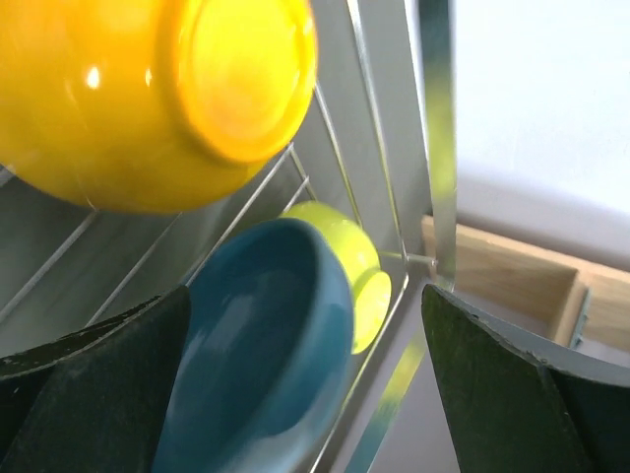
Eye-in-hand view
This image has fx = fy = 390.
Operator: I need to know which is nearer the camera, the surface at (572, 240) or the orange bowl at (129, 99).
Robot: Should be the orange bowl at (129, 99).
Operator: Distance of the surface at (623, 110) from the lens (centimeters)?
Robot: I'd say 31.8 cm.
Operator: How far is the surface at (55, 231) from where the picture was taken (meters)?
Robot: Roughly 0.149 m from the viewpoint.
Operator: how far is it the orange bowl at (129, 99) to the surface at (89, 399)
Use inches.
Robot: About 2.6 in, straight-line.
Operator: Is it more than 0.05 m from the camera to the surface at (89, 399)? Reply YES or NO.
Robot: YES
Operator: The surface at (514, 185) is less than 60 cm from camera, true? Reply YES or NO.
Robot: YES
